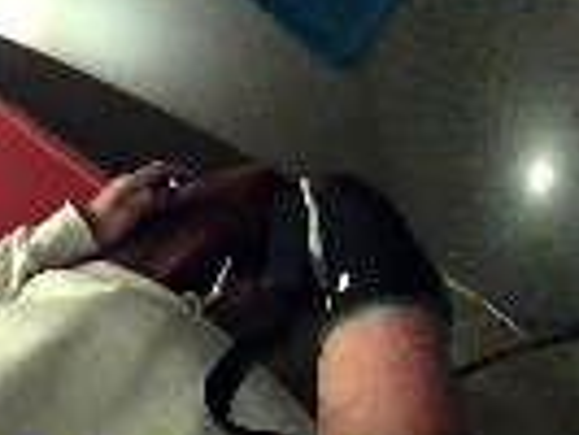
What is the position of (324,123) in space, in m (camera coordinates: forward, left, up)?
(0.304, -0.033, 0.080)

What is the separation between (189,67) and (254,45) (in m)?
0.07

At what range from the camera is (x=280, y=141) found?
32.6 cm

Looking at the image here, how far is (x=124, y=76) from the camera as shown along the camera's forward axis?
1.110ft

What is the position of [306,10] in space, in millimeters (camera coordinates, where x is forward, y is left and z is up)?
(242, -25, 155)

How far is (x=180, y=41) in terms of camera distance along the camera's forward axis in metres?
0.30

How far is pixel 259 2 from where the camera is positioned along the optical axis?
244 millimetres

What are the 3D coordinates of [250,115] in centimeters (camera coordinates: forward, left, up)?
(32.2, 3.4, 9.8)

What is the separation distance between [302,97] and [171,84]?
0.465 ft

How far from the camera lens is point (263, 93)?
0.31m

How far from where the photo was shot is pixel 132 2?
0.953ft

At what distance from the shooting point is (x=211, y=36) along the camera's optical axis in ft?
0.96

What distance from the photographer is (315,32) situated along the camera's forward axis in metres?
0.25

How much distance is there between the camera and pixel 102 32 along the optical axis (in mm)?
316
